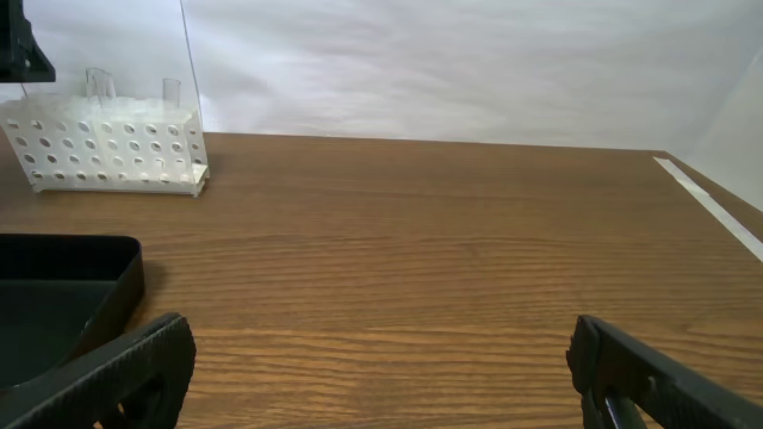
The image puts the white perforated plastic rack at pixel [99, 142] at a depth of 40.4 centimeters.
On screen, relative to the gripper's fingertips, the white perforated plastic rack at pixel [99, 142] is higher.
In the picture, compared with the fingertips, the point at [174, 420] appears lower.
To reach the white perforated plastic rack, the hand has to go left.
